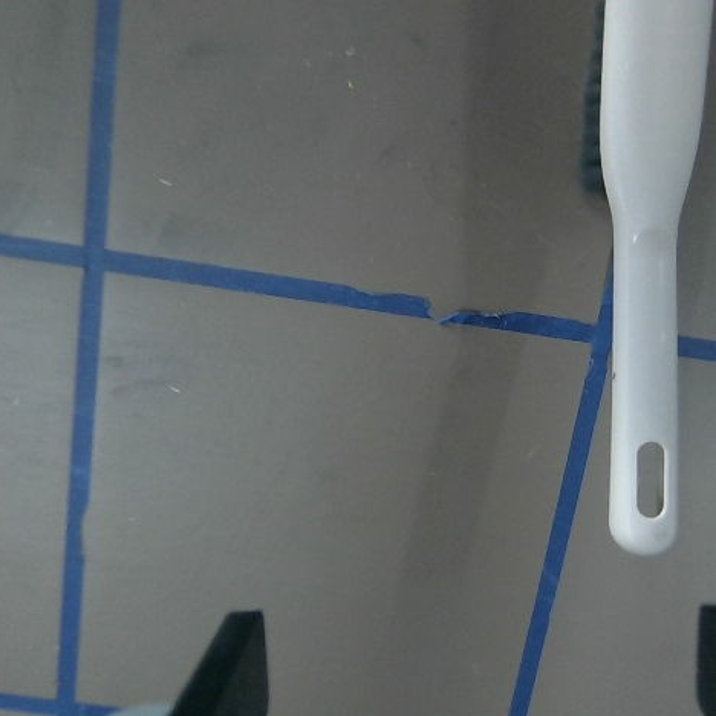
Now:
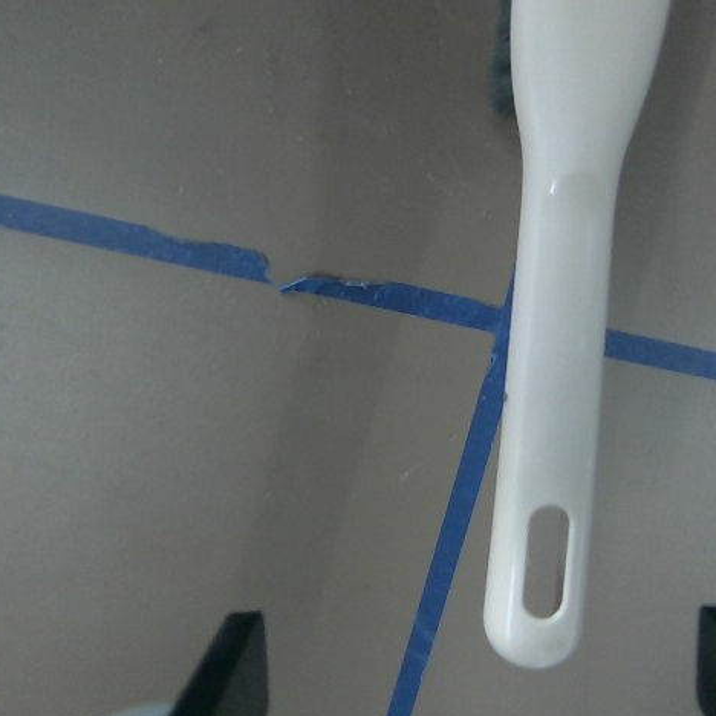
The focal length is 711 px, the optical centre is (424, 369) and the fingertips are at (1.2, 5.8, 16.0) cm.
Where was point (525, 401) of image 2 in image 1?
[628, 377]
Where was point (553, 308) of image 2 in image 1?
[641, 316]
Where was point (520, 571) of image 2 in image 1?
[634, 487]
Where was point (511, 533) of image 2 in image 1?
[625, 462]
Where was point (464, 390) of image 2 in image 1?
[571, 387]
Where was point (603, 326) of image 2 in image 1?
[676, 327]
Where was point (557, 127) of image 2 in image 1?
[635, 200]
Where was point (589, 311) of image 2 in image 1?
[666, 317]
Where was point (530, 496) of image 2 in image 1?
[636, 436]
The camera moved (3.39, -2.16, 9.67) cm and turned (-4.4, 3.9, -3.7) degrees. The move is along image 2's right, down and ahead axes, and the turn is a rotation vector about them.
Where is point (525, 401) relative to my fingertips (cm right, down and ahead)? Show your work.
Match in image 1: (628, 377)
Lens distortion: small
Without the rotation = (628, 377) rotated by (4.4, -3.9, 3.7) degrees = (578, 334)
Shift in y = 334 - 401 = -67 px
Pixels from centre = 334 - 369 = -35 px
Depth = (focal length * move down - pixels from centre * move ahead) / shift = (711 * (-2.16) - (-35) * 9.67) / (-67) = (-1535.76 - (-338.45)) / (-67) = -1197.31 / (-67) = 17.9 cm
Right of the camera = (x - centre x) * depth / focal length = (525 - 424) * 17.9 / 711 = 2.5 cm
Down from the camera = (y - centre y) * depth / focal length = (401 - 369) * 17.9 / 711 = 0.8 cm
From the fingertips = (right, down, depth) - fingertips = (2.5, 0.8, 17.9) - (1.2, 5.8, 16.0) = (1.3, -5.0, 1.9) cm
Between the fingers? no
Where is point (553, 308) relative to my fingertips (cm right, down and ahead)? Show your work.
Match in image 1: (641, 316)
Lens distortion: small
Without the rotation = (641, 316) rotated by (4.4, -3.9, 3.7) degrees = (595, 275)
Shift in x = 595 - 553 = 42 px
Pixels from centre = 595 - 424 = 171 px
Depth = (focal length * move right - pixels from centre * move ahead) / shift = (711 * 3.39 - 171 * 9.67) / 42 = (2410.29 - 1653.57) / 42 = 756.72 / 42 = 18.0 cm
Right of the camera = (x - centre x) * depth / focal length = (553 - 424) * 18.0 / 711 = 3.3 cm
Down from the camera = (y - centre y) * depth / focal length = (308 - 369) * 18.0 / 711 = -1.5 cm
From the fingertips = (right, down, depth) - fingertips = (3.3, -1.5, 18.0) - (1.2, 5.8, 16.0) = (2.1, -7.3, 2.0) cm
Between the fingers? no
